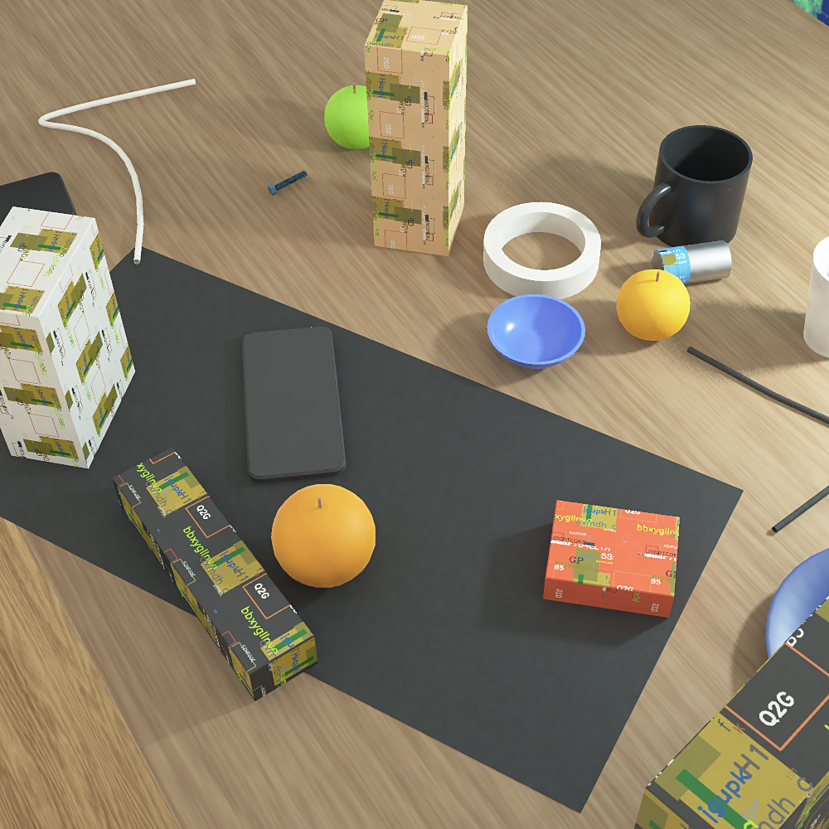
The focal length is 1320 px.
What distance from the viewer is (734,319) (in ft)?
3.706

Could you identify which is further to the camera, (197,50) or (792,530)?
(197,50)

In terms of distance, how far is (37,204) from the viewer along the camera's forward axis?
4.030 feet

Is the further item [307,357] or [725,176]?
[725,176]

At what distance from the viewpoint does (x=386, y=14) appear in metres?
1.061

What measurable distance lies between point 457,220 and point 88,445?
0.396 metres

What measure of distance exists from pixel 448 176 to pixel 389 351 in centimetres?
15.7

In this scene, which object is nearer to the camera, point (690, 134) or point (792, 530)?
point (792, 530)

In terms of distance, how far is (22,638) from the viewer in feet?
6.601

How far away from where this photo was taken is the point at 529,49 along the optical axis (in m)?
1.391

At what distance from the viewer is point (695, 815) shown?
0.610m

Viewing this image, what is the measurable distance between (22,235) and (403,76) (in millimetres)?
321

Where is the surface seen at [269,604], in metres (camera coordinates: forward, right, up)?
(0.906, -0.099, -0.131)

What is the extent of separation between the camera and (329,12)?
4.729 feet

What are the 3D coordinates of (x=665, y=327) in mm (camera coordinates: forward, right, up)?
(1082, 206, 71)

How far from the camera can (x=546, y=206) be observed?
1.192m

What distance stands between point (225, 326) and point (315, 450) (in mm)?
168
